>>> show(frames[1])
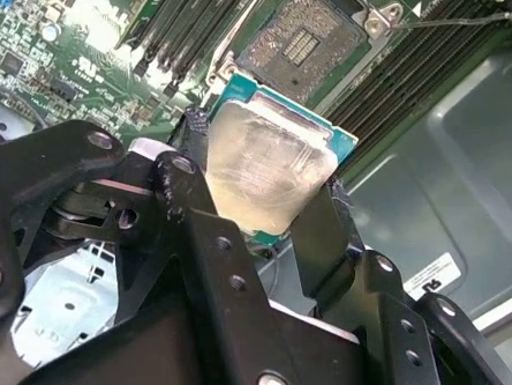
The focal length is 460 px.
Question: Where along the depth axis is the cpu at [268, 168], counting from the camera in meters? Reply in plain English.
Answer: Measured from the camera, the cpu at [268, 168] is 0.146 m away.

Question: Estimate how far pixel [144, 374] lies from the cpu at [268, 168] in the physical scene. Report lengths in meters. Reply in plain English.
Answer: Taking depth into account, the cpu at [268, 168] and pixel [144, 374] are 0.092 m apart.

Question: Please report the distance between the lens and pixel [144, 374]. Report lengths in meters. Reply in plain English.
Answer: Pixel [144, 374] sits 0.062 m from the camera.

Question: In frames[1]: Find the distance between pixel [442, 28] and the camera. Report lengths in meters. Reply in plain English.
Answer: The camera sees pixel [442, 28] at a depth of 0.264 m.

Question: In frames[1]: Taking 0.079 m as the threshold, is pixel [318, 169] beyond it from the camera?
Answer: yes

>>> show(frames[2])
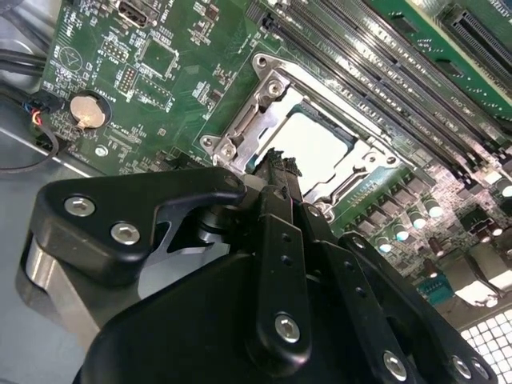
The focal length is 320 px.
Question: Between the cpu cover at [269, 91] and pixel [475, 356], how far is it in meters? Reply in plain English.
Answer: The vector from pixel [475, 356] to the cpu cover at [269, 91] has a length of 0.134 m.

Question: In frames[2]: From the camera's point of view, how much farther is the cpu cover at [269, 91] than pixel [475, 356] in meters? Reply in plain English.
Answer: The cpu cover at [269, 91] is farther from the camera than pixel [475, 356] by 0.080 m.

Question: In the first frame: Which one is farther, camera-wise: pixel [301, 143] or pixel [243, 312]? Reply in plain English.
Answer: Of pixel [301, 143] and pixel [243, 312], the camera is farther from pixel [301, 143].

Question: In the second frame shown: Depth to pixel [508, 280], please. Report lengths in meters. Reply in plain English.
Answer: In camera coordinates, pixel [508, 280] has a depth of 0.196 m.

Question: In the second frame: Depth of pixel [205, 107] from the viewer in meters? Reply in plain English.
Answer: Measured from the camera, pixel [205, 107] is 0.178 m away.

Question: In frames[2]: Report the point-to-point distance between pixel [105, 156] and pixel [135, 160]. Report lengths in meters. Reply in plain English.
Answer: The distance separating pixel [105, 156] and pixel [135, 160] is roughly 0.020 m.

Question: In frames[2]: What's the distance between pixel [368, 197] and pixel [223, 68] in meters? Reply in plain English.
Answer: The actual distance between pixel [368, 197] and pixel [223, 68] is close to 0.118 m.

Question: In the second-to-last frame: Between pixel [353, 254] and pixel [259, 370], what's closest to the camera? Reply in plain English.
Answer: Between pixel [353, 254] and pixel [259, 370], the one more in the foreground is pixel [259, 370].

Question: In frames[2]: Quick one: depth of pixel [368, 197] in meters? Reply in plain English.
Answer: Judging by eye, pixel [368, 197] is 0.203 m from the camera.

